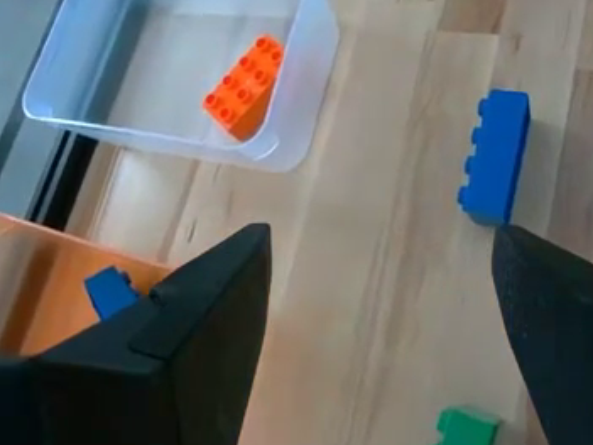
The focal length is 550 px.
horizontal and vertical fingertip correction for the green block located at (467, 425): 0.04 m to the right, 0.14 m down
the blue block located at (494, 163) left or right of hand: Right
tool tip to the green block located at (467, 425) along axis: 0.09 m
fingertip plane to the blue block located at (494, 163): 0.15 m
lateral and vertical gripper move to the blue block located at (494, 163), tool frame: 0.06 m to the right, 0.04 m down
